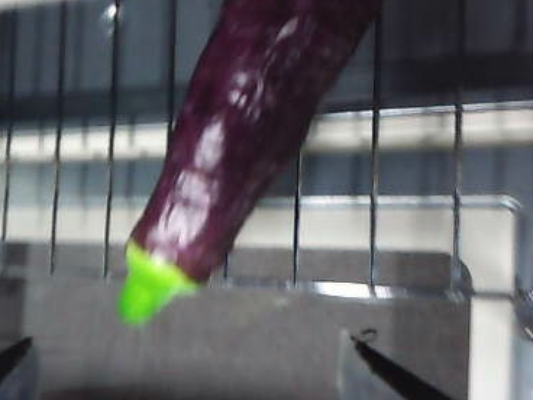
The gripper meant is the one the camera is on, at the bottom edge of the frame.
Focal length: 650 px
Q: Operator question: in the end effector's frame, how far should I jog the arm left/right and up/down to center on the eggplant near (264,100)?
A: 1.7 centimeters to the right, then 4.2 centimeters up
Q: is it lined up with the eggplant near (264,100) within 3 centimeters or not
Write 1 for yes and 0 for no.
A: 0
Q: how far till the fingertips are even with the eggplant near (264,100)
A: 6.6 centimeters
